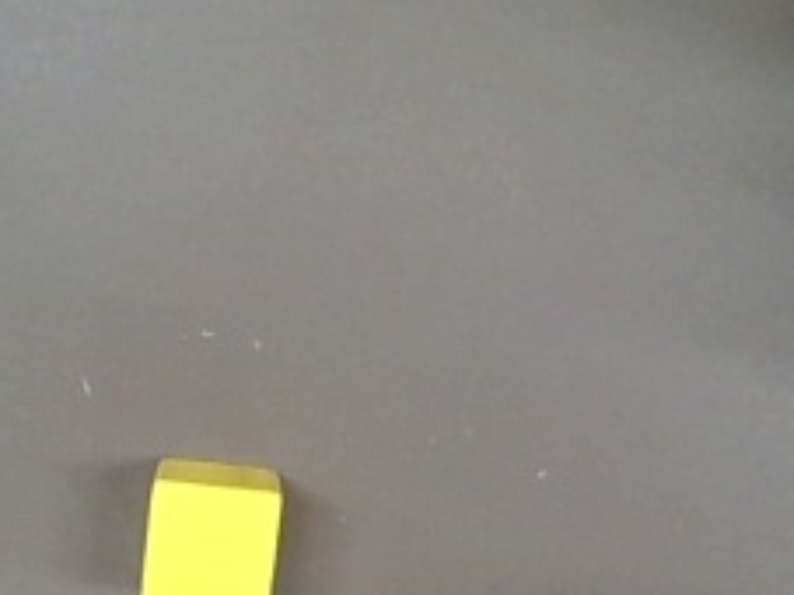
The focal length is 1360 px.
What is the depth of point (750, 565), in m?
0.585
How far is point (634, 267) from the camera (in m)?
0.561
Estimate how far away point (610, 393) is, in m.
0.569
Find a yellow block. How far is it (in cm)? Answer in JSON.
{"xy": [218, 516], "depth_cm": 52.1}
